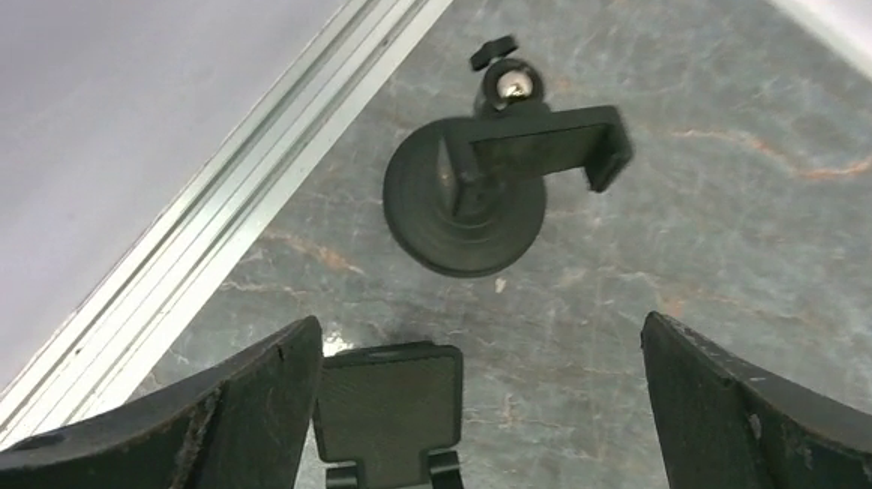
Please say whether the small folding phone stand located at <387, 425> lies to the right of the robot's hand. No.
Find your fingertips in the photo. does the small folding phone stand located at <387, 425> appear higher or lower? Lower.
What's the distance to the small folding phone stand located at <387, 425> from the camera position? Around 272 millimetres.
